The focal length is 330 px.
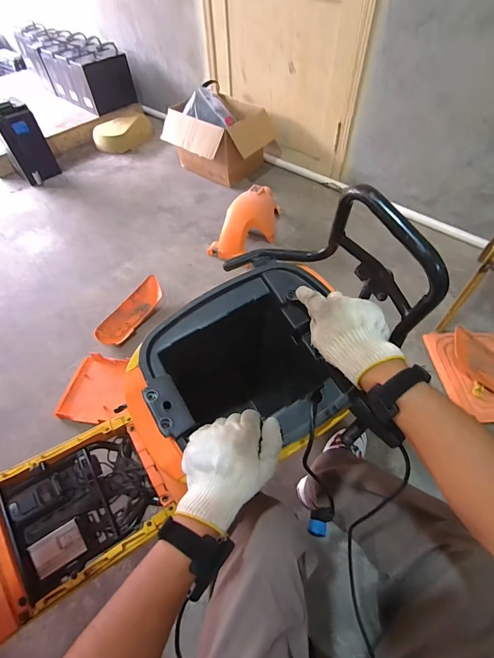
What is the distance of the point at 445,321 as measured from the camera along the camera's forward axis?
1.187 metres

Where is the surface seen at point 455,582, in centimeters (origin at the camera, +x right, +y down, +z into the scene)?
(28.7, 34.8, 43.9)

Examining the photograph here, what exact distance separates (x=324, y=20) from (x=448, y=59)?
0.533m

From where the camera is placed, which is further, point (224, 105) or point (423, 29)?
point (224, 105)

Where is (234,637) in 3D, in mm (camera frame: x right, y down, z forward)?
(-15, 367, 385)

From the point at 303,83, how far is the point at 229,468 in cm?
182.0

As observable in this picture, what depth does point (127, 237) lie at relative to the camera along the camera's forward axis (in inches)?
63.87

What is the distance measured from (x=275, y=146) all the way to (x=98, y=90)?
3.870ft

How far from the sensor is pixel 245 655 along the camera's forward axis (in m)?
0.371

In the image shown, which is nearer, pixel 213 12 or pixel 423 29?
pixel 423 29

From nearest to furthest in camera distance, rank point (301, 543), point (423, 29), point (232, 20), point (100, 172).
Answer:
1. point (301, 543)
2. point (423, 29)
3. point (232, 20)
4. point (100, 172)

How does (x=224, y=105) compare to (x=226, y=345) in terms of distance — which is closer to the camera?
(x=226, y=345)

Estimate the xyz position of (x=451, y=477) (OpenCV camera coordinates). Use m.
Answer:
(0.185, 0.135, 0.291)

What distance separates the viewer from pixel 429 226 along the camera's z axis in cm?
152.8

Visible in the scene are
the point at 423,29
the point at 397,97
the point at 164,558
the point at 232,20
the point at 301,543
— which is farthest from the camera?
the point at 232,20

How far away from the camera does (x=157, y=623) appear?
0.293 m

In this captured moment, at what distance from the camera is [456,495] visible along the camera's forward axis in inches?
11.32

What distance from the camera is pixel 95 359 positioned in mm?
1187

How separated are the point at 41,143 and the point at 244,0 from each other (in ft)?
4.062

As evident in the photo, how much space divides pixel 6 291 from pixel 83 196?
27.27 inches

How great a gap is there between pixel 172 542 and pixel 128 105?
2707 mm

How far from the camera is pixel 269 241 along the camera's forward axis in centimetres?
157.3

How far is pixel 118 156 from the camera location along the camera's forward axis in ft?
6.749
